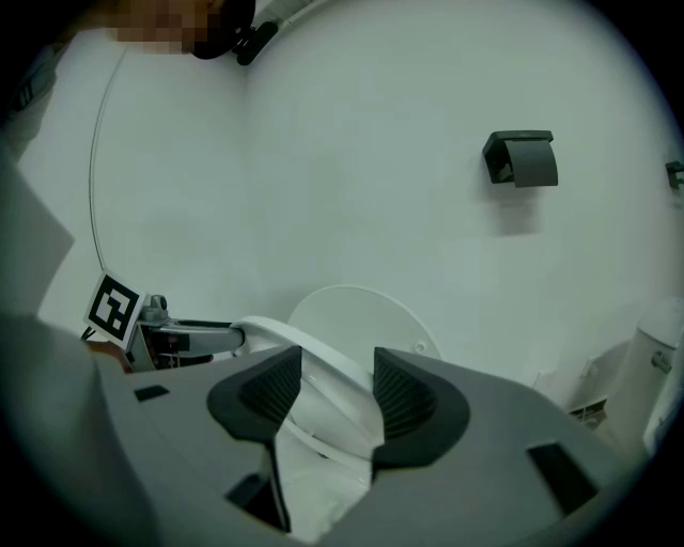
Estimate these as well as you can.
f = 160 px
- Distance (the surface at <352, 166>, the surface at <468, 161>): 35.7 cm.
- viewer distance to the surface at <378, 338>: 23.7 cm.
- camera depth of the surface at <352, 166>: 48.6 cm.
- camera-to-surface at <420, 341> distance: 20.0 cm.
